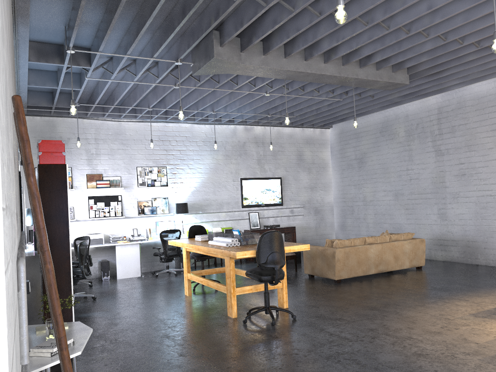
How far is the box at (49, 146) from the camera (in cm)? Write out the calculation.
Opposite edges: (38, 145), (65, 145)
Physical span: about 29.3 cm
Apparent span = 65 - 38 = 27 px
Focal length: about 430 px
Depth = focal length * physical span / apparent span = 430 * 29.3 / 27 = 466.6 cm
